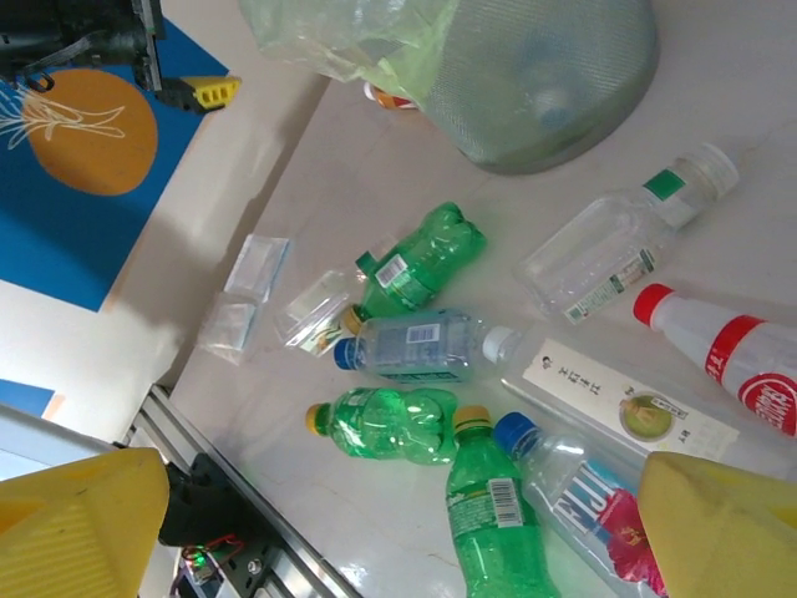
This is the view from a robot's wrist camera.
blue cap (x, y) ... (x=345, y=354)
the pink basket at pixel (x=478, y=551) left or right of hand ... no pink basket in view
